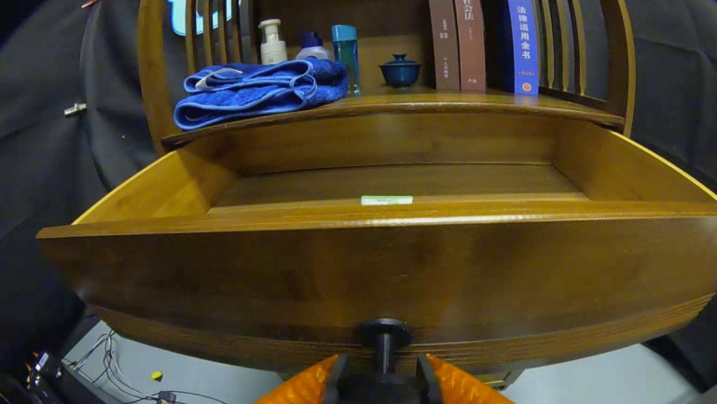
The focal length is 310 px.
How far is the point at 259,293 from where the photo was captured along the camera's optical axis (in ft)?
0.408

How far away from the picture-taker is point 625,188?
0.221 m

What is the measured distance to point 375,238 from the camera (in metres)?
0.106

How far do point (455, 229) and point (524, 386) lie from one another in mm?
766

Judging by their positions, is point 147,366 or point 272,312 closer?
point 272,312

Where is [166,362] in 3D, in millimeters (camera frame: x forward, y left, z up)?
(787, 718, -621)

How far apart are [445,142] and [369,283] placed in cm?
32.5

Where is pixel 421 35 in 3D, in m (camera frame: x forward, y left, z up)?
(0.516, -0.115, 0.386)

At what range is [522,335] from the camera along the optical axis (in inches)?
4.78

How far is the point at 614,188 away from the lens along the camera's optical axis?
0.240 metres

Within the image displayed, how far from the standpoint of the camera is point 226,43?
41.7cm

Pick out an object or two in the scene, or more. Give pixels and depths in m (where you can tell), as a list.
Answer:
- teal bottle (345,52): 0.444 m
- lidded blue cup (399,71): 0.457 m
- countertop (434,104): 0.266 m
- pump bottle (272,41): 0.440 m
- small pale green label (386,200)
- folded blue towel (256,90): 0.284 m

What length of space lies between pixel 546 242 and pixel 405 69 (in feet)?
1.459

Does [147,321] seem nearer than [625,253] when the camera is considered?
No

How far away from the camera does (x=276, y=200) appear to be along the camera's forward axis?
14.21 inches

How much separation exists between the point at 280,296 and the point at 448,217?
0.080 m

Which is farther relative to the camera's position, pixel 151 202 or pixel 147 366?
pixel 147 366

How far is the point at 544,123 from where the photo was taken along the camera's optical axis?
35.5cm
